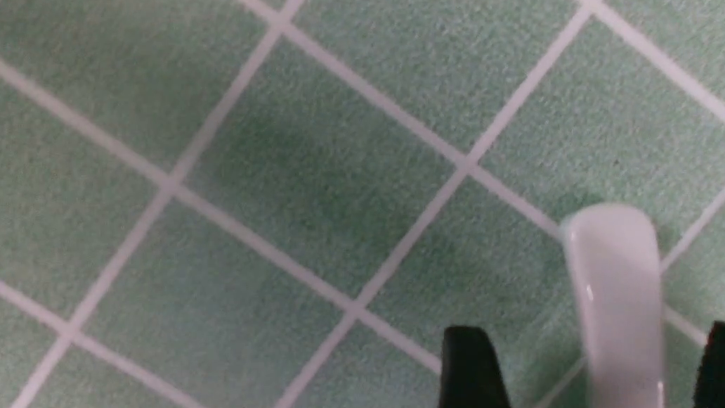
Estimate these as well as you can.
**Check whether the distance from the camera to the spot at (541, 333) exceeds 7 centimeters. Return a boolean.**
true

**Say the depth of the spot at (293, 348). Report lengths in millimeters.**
Approximately 137 millimeters.

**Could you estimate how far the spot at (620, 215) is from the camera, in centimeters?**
The depth is 12.7 centimeters.

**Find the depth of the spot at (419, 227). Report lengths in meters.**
0.132 meters or so.

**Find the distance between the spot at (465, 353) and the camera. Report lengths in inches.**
The camera is 3.9 inches from the spot at (465, 353).

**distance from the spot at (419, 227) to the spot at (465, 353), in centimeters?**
Close to 3.8 centimeters.

